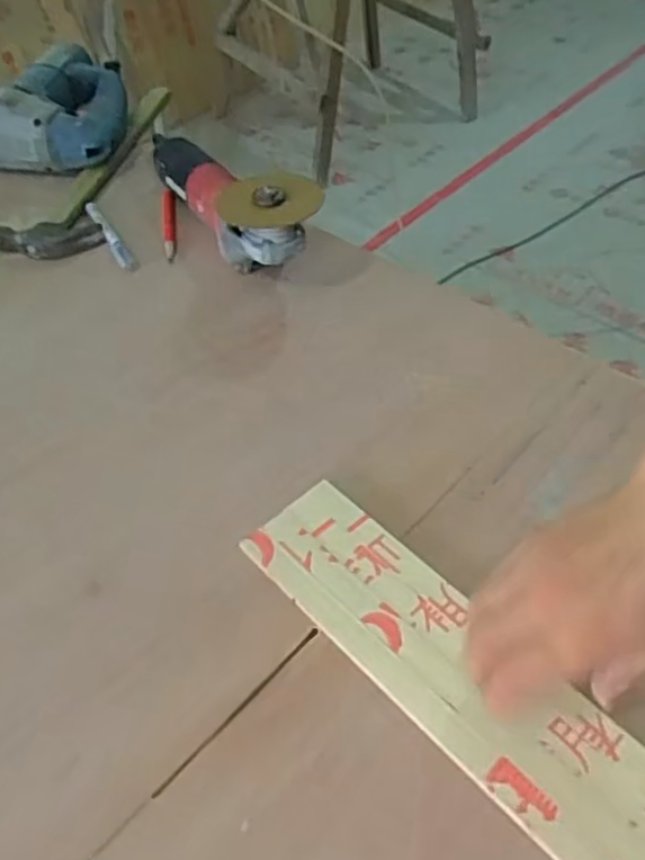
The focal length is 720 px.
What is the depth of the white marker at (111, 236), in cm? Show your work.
Opposite edges: (89, 203), (132, 270)
Physical size across the view ≈ 8.4 cm
Apparent size = √((132 - 89)² + (270 - 203)²) = 80 px
Depth = focal length · physical size / apparent size = 720 · 8.4 / 80 = 75.6 cm
